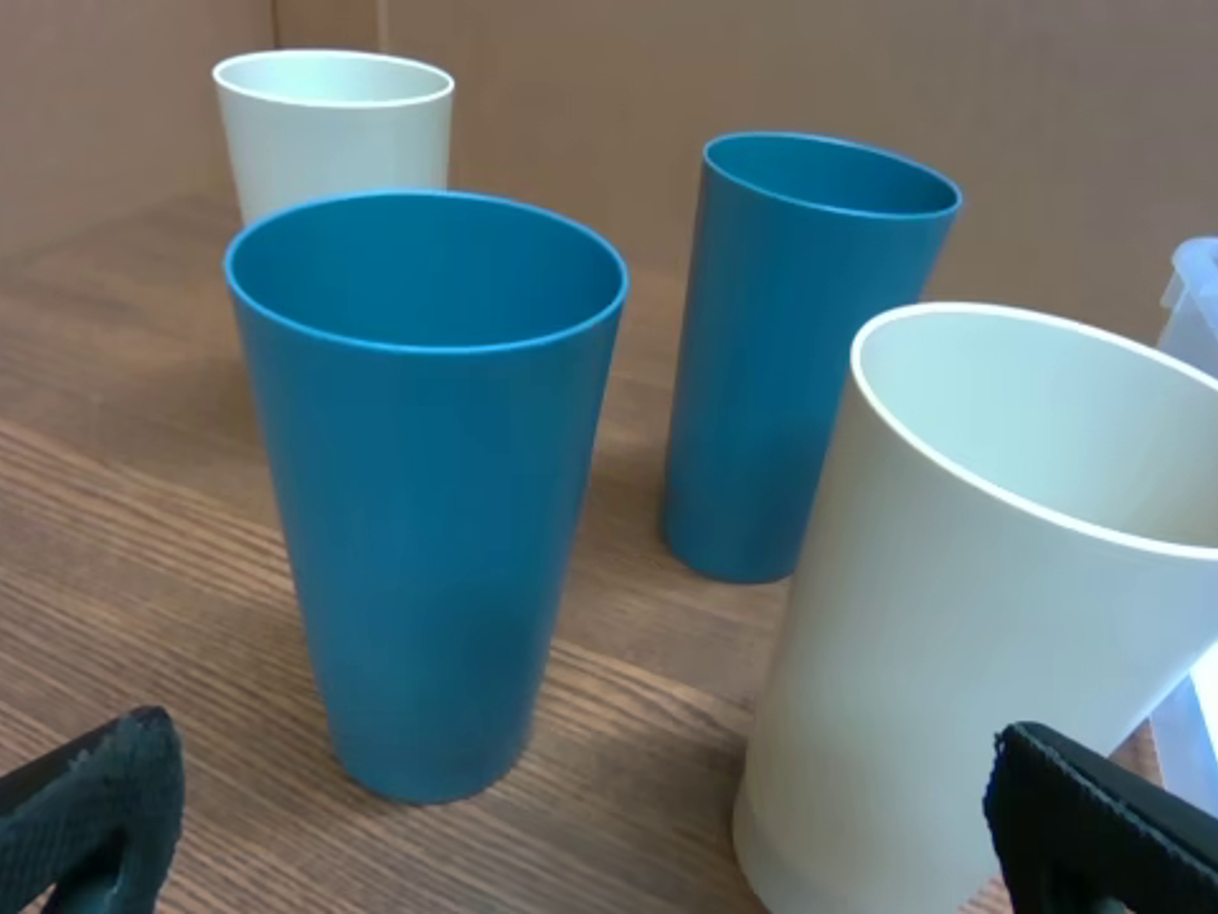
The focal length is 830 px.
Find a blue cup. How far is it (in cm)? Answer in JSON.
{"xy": [425, 483], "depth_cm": 17.3}
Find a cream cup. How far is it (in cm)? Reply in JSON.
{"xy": [1026, 585], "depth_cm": 14.2}
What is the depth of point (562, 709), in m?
0.29
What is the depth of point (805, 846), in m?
0.21
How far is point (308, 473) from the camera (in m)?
0.18
